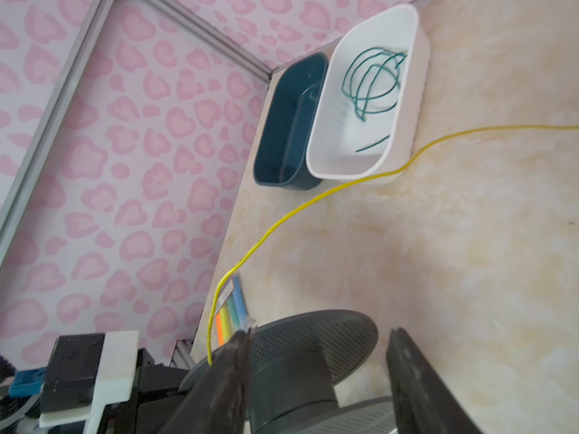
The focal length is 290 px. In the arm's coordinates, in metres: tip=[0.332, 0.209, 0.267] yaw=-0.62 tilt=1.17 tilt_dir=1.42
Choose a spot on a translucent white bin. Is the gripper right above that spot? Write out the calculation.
Translucent white bin: pixel (340, 133)
Going straight down, the gripper lands at: (528, 344)
Error right in the image ≈ -0.184 m
Error up in the image ≈ 0.308 m
Image right, in the arm's axes = (cos(yaw), sin(yaw)) = (cos(-0.62), sin(-0.62)) = (0.814, -0.581)
Image up, in the arm's axes = (-sin(yaw), cos(yaw)) = (0.581, 0.814)
Move = error right × image right + error up × image up = -0.184 × (0.814, -0.581) + 0.308 × (0.581, 0.814) = (0.029, 0.358) m
New position = tip + move = (0.332, 0.209) + (0.029, 0.358) = (0.361, 0.567) m
Distance to move = √(0.029² + 0.358²) = 0.359 m
Lined up (within 0.02 m)? 0.359 ≥ 0.02, so no
